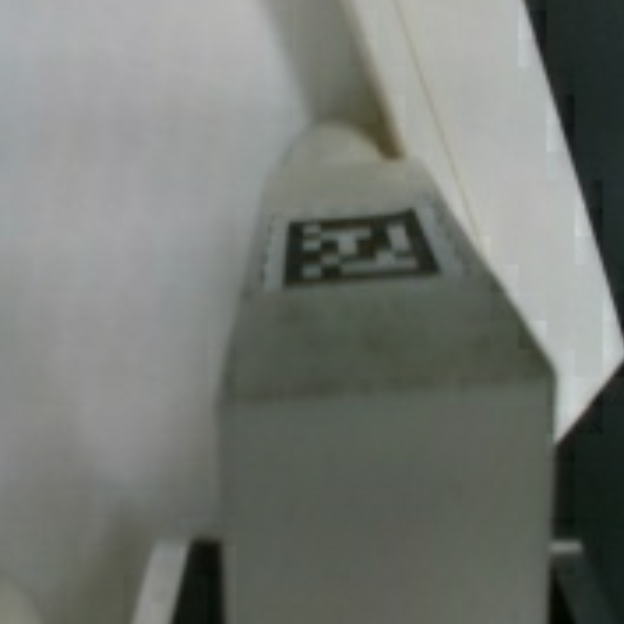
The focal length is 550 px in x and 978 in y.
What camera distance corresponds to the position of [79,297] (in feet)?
0.46

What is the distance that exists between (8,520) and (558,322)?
14.0cm

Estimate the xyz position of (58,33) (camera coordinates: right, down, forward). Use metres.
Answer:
(-0.058, -0.036, 0.128)

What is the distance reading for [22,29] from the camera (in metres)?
0.13

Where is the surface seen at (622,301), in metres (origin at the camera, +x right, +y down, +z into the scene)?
(0.085, -0.002, 0.151)

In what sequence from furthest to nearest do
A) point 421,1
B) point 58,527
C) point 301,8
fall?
point 58,527, point 301,8, point 421,1

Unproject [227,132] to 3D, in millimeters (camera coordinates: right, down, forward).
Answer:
(-20, -24, 134)

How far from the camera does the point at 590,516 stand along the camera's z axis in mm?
163

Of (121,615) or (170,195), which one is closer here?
(170,195)

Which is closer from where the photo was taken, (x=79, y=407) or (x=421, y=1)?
(x=421, y=1)

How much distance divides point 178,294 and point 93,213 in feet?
0.07

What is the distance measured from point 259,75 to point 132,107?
3.0 centimetres

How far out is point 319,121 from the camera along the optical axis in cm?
13.5

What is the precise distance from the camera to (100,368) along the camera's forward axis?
0.472 ft

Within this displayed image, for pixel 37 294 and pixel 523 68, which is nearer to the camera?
pixel 523 68

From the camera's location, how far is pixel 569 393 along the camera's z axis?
126 mm

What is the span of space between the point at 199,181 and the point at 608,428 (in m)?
0.12

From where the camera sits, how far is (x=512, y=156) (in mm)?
115

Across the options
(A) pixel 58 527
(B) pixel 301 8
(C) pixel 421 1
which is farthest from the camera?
(A) pixel 58 527

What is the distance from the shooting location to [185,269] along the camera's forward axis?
0.460ft

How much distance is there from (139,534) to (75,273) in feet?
0.14

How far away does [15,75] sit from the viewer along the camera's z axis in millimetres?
129

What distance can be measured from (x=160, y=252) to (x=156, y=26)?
0.100 ft
